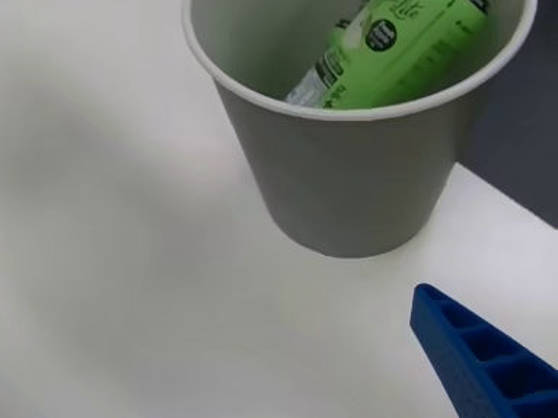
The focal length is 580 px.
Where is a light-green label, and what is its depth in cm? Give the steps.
Location: (408, 35)
Opposite edges: (360, 11), (433, 85)
Apparent size = √((433 − 360)² + (85 − 11)²) = 104 px
Physical size ≈ 6.4 cm
Depth = focal length × physical size / apparent size = 580 × 6.4 / 104 = 35.7 cm
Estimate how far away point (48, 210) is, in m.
0.576
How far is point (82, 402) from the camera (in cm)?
45.8
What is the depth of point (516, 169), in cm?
126.7
